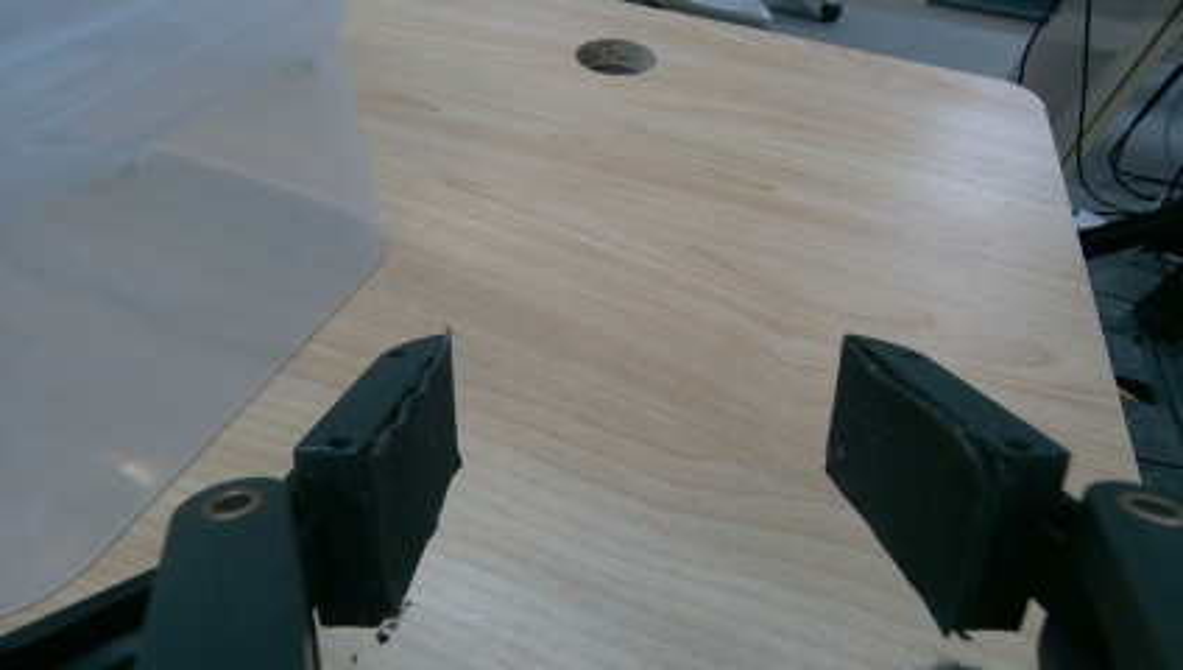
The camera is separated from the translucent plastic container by 149 mm.
